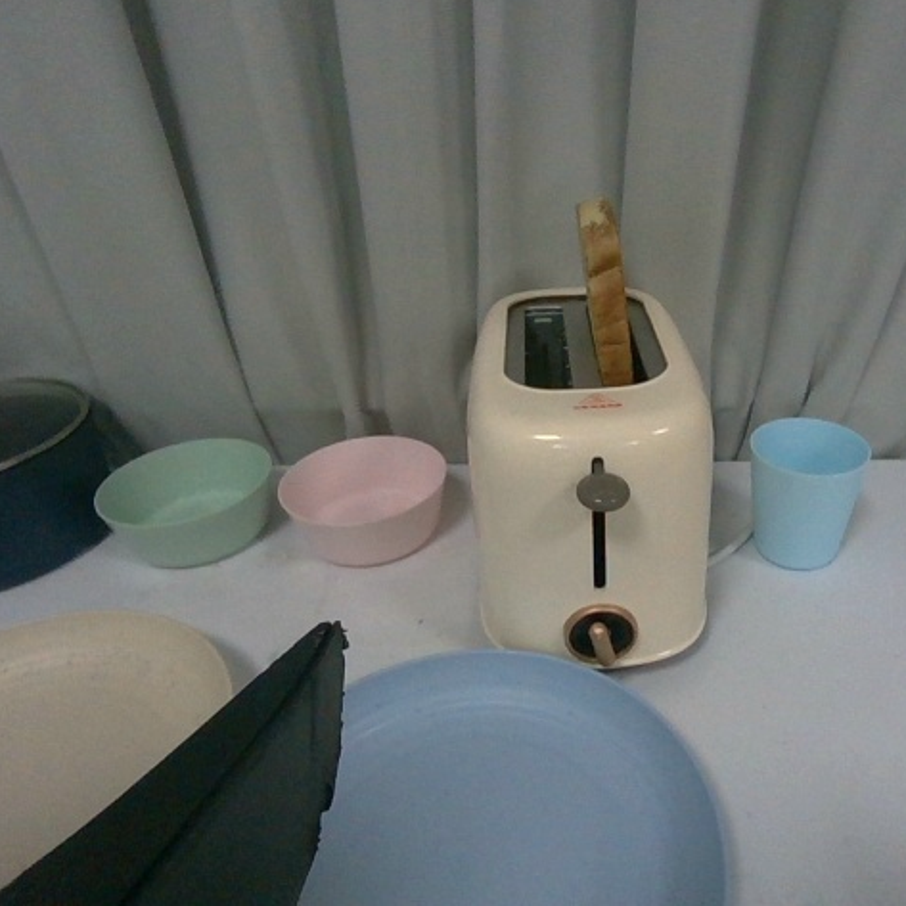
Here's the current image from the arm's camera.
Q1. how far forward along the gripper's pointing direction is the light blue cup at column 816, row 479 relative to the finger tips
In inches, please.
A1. 12.5 inches.

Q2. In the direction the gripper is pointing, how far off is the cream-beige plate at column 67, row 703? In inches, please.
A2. 8.5 inches.

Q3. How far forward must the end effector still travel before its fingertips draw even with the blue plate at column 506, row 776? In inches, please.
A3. 6.7 inches.

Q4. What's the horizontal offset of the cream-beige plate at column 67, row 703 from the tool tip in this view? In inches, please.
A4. Left by 11.2 inches.

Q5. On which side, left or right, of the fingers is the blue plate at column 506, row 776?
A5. Left.

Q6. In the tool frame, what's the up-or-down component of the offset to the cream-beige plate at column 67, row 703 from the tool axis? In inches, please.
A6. Down by 10.2 inches.

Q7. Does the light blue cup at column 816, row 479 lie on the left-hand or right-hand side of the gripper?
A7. Right.

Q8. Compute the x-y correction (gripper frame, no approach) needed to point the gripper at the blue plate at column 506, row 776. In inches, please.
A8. Left by 1.5 inches, then down by 10.0 inches.

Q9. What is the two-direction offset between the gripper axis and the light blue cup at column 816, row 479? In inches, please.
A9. Right by 5.7 inches, then down by 6.9 inches.

